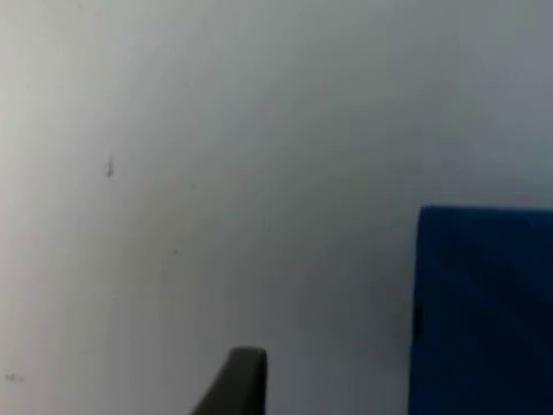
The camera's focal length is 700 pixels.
The distance between the camera and pixel (542, 289) comes out to 13.8 cm.
In this image, the depth of pixel (405, 136) is roughly 19.6 cm.
Pixel (434, 323) sits 14.2 cm from the camera.
The camera sees pixel (335, 379) at a depth of 20.0 cm.
The camera sees pixel (93, 240) at a depth of 21.8 cm.
The range from the camera to pixel (204, 55) is 21.1 cm.
The z-distance from the camera to pixel (229, 340) is 20.7 cm.
